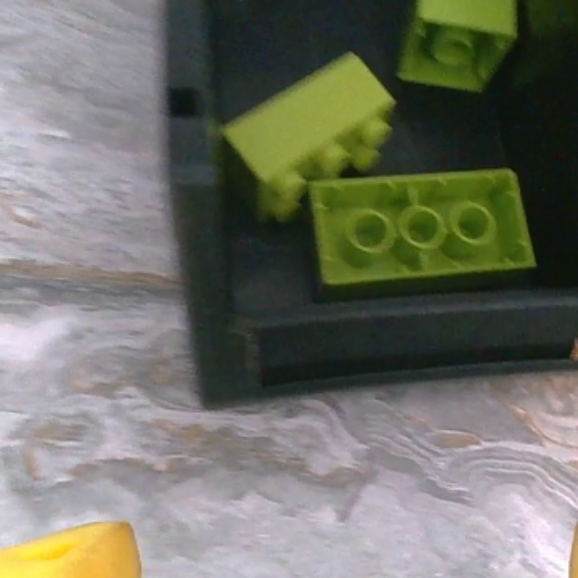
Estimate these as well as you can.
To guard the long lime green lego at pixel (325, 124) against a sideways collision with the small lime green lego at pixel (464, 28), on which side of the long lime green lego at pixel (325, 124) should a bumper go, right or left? Right
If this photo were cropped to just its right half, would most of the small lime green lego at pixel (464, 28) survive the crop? Yes
